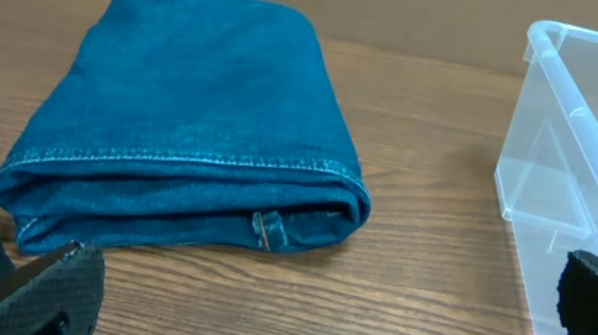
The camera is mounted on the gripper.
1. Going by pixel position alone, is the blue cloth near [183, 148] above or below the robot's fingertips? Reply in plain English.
The blue cloth near [183, 148] appears above the robot's fingertips in the 2D image.
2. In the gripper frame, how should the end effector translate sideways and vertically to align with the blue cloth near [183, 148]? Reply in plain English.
Go 8.6 cm left and 7.6 cm down.
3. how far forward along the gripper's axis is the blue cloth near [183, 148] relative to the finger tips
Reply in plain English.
16.9 cm.
